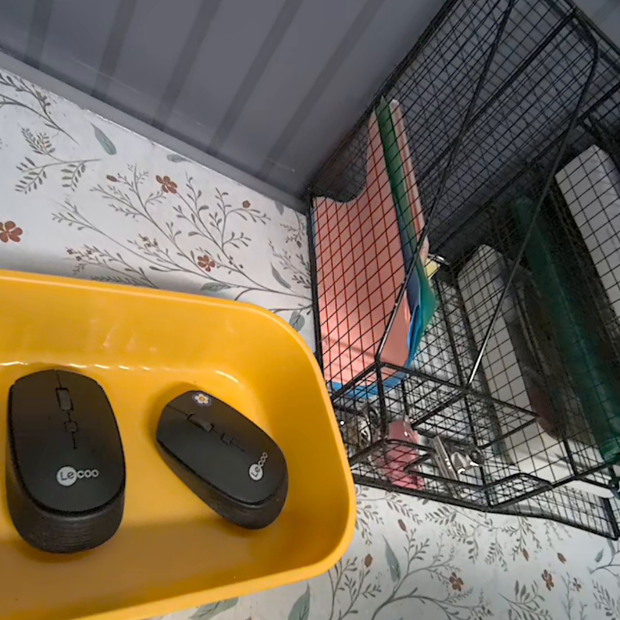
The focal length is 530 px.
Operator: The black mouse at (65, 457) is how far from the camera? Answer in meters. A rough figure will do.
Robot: 0.27 meters
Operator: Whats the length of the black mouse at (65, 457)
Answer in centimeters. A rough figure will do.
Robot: 10 centimeters
